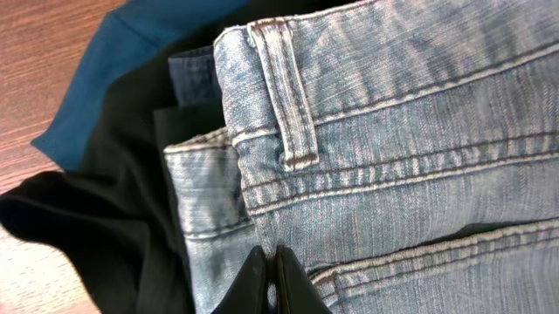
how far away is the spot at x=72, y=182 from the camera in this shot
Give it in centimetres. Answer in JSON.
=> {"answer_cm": 16.3}
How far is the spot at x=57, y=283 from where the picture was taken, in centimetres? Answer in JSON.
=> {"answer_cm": 17.4}
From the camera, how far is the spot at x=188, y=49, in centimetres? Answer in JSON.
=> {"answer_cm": 15.3}
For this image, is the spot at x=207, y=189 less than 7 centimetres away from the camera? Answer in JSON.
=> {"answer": false}
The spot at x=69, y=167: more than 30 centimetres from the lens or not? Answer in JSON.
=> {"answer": false}
